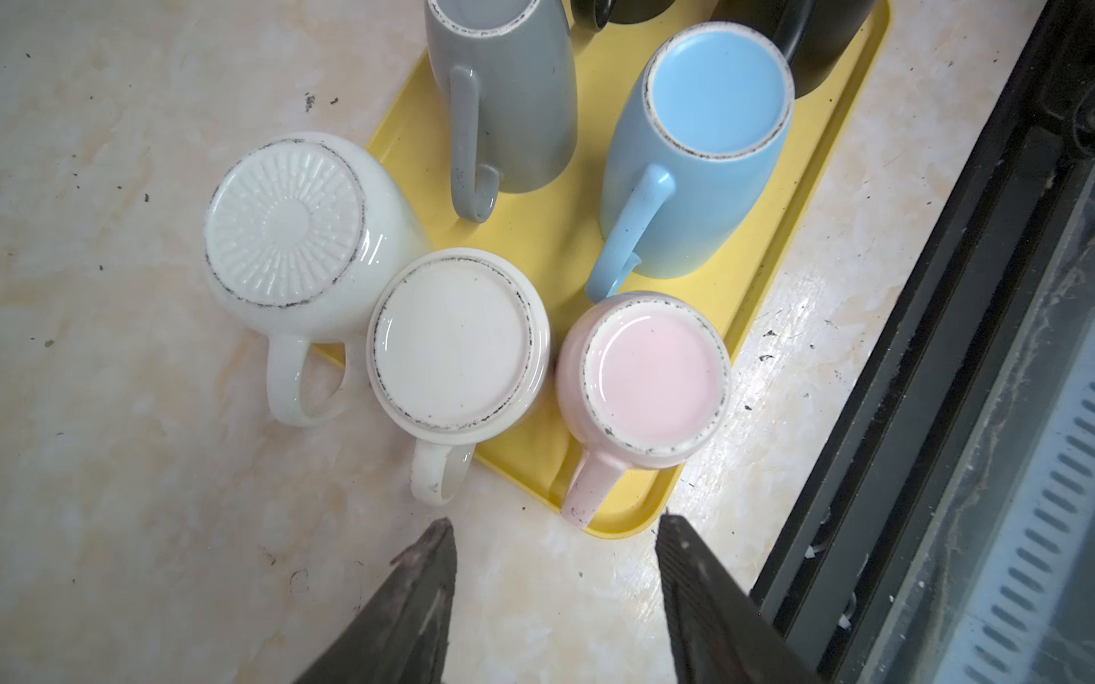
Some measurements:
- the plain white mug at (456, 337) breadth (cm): 8
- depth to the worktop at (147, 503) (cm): 24
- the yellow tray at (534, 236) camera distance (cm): 25
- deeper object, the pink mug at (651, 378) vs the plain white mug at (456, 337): plain white mug
